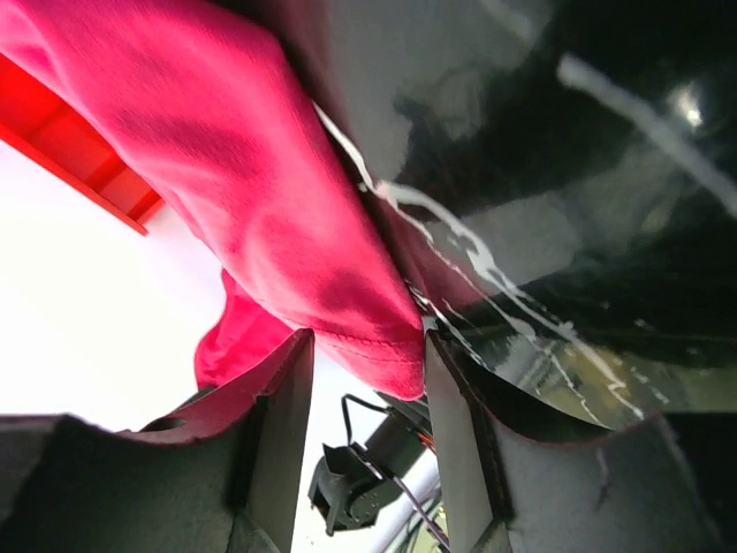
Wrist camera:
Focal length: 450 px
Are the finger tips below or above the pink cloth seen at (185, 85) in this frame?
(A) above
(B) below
B
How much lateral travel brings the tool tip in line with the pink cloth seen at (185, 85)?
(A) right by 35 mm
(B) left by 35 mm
B
